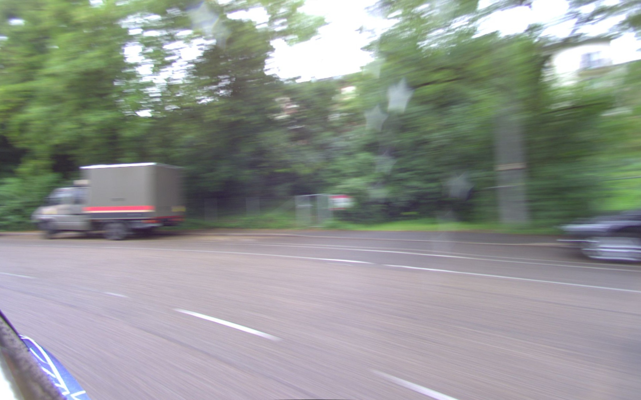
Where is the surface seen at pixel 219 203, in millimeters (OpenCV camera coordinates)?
(-5326, 277, 18538)

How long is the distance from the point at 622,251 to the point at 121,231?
15.6 metres

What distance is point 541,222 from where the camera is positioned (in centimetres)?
1050

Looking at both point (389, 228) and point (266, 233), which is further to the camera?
point (389, 228)

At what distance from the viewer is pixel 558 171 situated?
32.9ft

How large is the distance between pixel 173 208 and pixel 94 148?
653cm

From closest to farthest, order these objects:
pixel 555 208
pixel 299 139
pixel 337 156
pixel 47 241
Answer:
pixel 555 208, pixel 47 241, pixel 337 156, pixel 299 139

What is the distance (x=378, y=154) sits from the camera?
839 inches

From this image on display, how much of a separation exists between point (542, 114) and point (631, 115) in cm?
266

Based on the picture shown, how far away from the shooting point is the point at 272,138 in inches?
568

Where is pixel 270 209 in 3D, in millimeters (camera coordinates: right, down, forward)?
(-2377, 544, 17718)

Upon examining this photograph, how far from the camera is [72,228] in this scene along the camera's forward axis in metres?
14.1

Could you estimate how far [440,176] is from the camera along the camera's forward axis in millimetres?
17760

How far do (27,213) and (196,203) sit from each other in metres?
9.50

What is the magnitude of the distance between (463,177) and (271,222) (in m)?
9.82

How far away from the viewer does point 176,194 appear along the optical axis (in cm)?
1485

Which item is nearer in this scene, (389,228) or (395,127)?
(395,127)

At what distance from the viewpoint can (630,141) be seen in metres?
11.5

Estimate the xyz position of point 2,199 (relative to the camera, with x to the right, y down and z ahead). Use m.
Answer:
(-17.95, 0.05, 19.09)

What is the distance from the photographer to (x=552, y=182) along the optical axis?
402 inches

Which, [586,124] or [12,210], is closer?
[586,124]

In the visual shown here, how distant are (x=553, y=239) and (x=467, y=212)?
26.6ft

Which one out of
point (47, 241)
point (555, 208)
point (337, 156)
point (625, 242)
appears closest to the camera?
point (625, 242)
